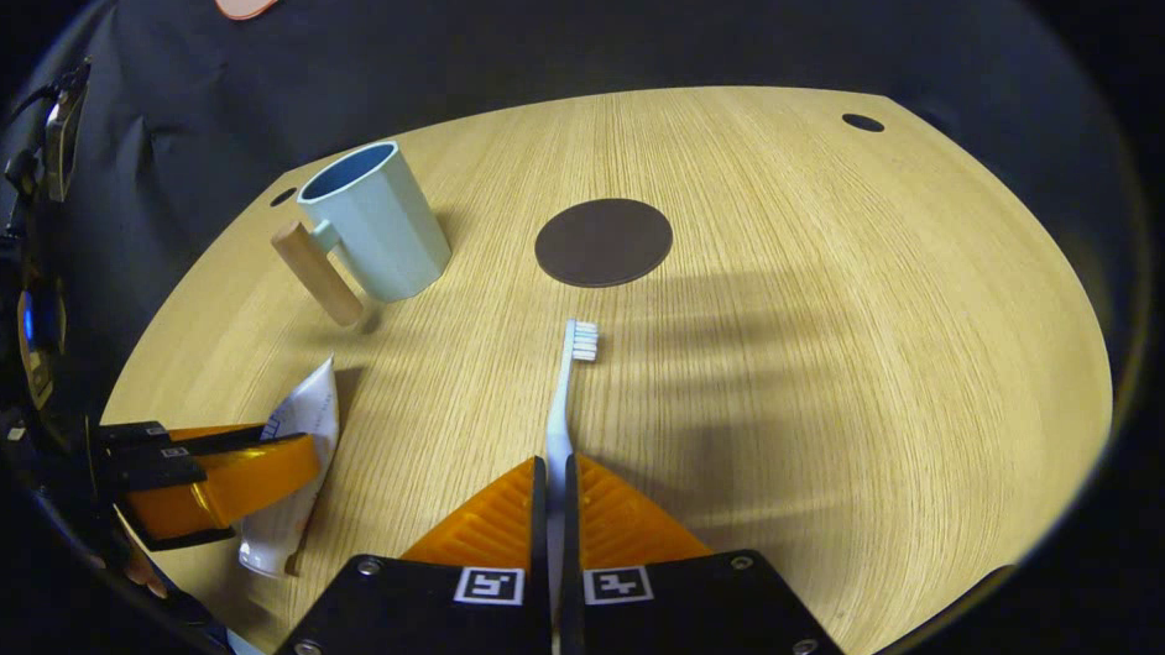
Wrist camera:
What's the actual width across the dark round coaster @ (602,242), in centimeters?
About 8.7 cm.
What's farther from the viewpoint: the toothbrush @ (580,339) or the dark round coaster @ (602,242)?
The dark round coaster.
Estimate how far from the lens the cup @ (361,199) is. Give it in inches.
About 7.7 in.
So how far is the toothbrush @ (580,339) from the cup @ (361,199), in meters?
About 0.145 m.
